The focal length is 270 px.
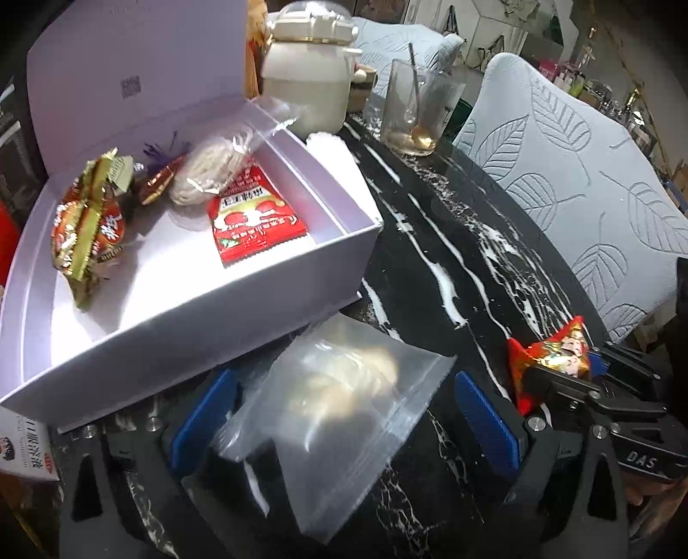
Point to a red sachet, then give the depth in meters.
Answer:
[252, 224], 0.163 meters

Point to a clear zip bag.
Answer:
[340, 404]

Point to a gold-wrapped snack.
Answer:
(86,232)

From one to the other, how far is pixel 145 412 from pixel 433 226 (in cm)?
24.1

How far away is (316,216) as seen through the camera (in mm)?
155

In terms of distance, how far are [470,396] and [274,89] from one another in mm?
284

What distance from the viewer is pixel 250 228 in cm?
16.1

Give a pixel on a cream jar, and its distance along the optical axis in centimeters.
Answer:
(305, 82), 18.5 centimeters

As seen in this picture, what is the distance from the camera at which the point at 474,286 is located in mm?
179

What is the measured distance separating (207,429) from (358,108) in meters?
0.42

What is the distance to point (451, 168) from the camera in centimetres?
28.3

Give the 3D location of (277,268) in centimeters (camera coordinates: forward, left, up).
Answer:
(9.3, 2.3, 0.8)

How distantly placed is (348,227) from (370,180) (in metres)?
0.12

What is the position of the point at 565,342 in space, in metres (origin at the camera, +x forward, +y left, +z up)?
(0.123, -0.144, -0.033)

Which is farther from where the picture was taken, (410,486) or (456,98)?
(456,98)

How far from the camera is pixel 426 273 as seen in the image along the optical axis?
178 millimetres

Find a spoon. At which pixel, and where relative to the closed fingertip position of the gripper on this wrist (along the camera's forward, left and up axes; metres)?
(417, 112), offset (0.100, -0.082, 0.229)

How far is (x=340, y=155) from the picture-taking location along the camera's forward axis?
0.21 meters

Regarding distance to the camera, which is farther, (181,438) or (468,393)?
(468,393)

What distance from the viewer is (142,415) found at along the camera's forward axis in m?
0.10

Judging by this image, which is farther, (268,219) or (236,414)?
(268,219)

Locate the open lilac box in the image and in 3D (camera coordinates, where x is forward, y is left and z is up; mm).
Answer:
(181, 301), at (76, 54, -4)

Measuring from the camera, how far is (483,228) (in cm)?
22.3
